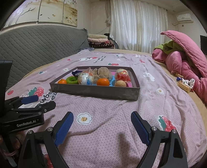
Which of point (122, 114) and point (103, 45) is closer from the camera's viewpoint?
point (122, 114)

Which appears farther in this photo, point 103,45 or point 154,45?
point 154,45

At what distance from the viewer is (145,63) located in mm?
569

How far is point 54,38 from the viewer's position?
0.743 m

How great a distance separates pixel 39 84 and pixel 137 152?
0.489 metres

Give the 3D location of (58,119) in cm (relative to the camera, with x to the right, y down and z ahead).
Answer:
(-10.5, 6.9, 15.9)

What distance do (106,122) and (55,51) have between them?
3.525 ft

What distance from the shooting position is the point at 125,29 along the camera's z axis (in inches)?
80.07

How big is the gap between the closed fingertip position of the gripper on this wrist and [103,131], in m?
0.043

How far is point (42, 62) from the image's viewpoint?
643 mm

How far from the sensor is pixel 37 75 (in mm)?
416

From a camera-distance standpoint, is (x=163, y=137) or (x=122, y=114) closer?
(x=163, y=137)

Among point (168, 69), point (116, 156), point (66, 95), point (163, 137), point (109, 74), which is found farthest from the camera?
point (168, 69)

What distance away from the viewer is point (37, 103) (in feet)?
0.649

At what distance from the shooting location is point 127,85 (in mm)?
256

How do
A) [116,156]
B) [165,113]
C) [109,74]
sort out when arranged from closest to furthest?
[116,156] → [165,113] → [109,74]

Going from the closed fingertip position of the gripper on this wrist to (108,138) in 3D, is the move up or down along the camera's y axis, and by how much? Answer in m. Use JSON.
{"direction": "down", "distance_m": 0.050}

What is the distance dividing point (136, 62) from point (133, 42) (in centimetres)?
234.8

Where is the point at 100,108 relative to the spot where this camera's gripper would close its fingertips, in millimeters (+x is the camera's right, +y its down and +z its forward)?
(-6, 7, 59)

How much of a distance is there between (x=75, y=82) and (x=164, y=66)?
30.34 inches

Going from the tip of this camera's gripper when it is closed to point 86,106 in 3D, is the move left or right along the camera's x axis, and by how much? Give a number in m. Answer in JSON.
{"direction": "left", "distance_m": 0.041}

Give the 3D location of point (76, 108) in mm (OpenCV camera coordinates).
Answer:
(-68, 46, 191)

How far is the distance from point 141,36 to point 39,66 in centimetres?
289.7

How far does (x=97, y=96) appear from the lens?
0.223 metres

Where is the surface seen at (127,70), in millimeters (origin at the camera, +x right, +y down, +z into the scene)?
(125, -102, 384)

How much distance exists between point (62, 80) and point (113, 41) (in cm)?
254.4

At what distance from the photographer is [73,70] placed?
1.317 feet
